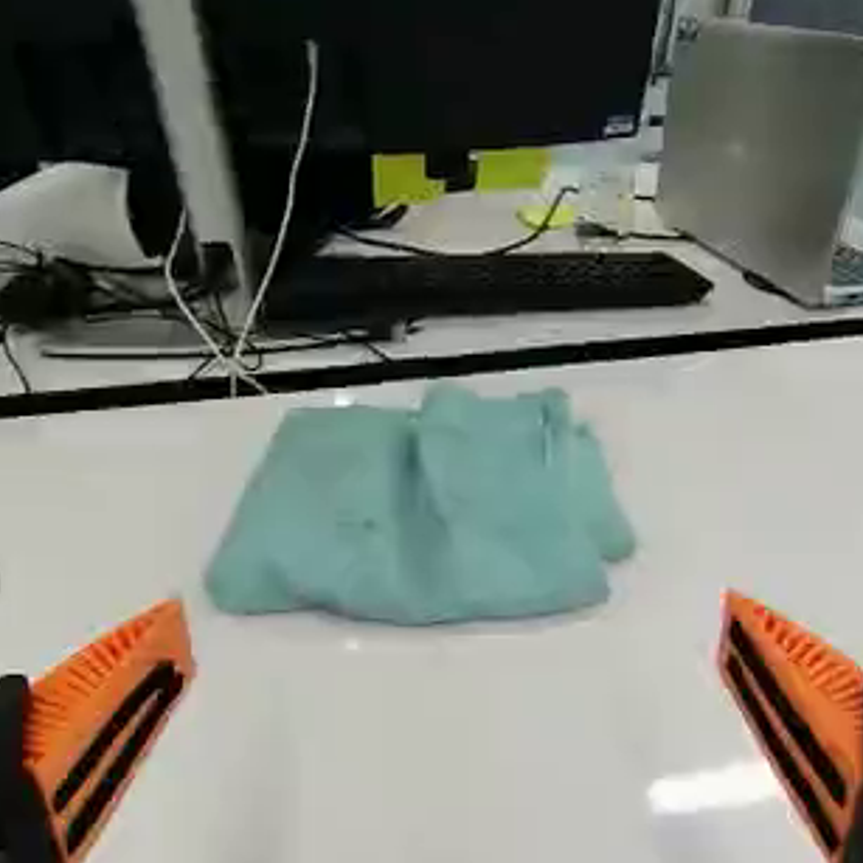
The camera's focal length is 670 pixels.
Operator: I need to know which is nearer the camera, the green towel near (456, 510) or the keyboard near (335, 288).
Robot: the green towel
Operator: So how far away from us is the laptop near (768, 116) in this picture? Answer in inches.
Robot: approx. 26.0 inches
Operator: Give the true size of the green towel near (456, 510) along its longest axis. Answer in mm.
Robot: approx. 234 millimetres
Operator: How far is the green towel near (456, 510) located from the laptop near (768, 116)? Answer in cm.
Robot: approx. 55.3 centimetres
